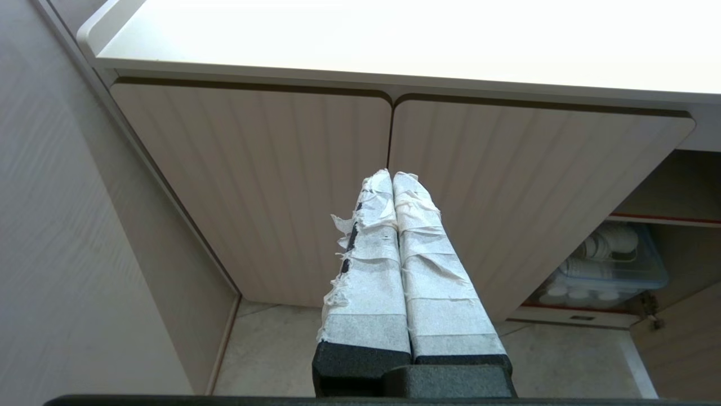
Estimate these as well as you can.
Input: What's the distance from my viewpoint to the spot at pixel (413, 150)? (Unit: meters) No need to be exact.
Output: 0.58 meters.
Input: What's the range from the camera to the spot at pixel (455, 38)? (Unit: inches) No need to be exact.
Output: 21 inches.
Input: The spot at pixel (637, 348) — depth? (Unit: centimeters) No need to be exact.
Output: 113 centimeters.
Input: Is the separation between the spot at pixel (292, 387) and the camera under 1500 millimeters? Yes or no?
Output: Yes.
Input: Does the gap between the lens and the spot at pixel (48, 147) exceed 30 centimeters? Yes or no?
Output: Yes.
